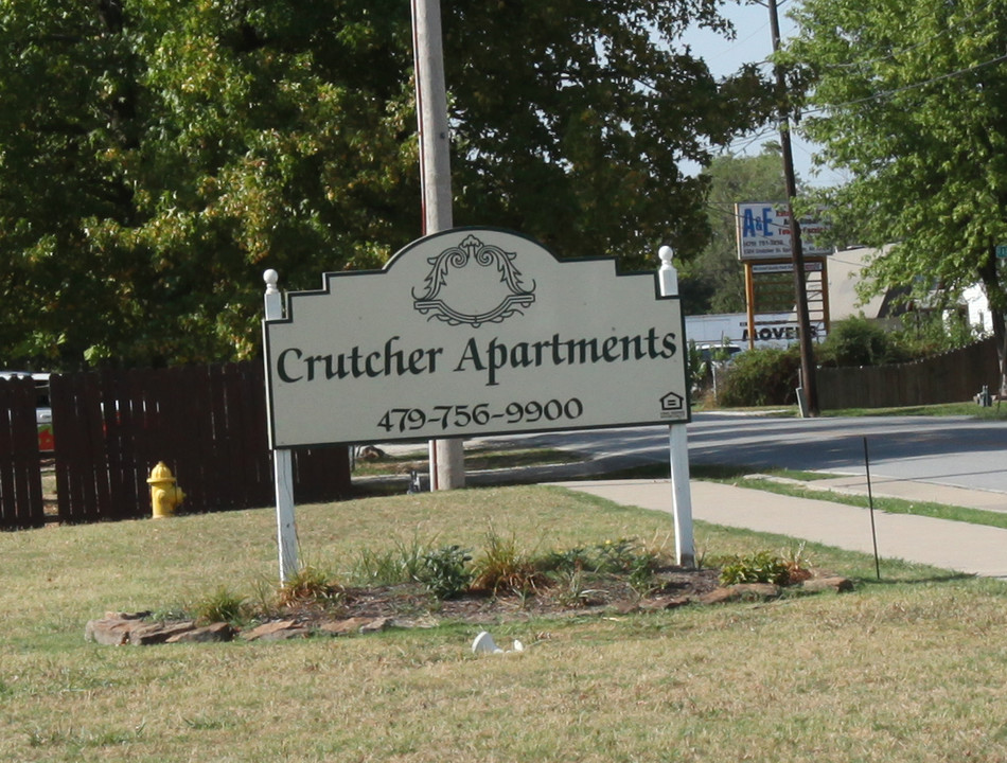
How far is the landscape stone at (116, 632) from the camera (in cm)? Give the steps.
Edges: (86, 624), (137, 627)
Actual size ≈ 31.6 cm
Apparent size = √((137 − 86)² + (627 − 624)²) = 51 px
Focal length ≈ 2770 px
Distance from the camera = focal length × actual size ÷ apparent size = 2770 × 31.6 ÷ 51 = 1716.3 cm
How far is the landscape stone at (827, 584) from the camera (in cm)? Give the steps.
Edges: (802, 584), (853, 584)
Actual size ≈ 33.2 cm
Apparent size = 853 − 802 = 51 px
Distance from the camera = focal length × actual size ÷ apparent size = 2770 × 33.2 ÷ 51 = 1803.2 cm
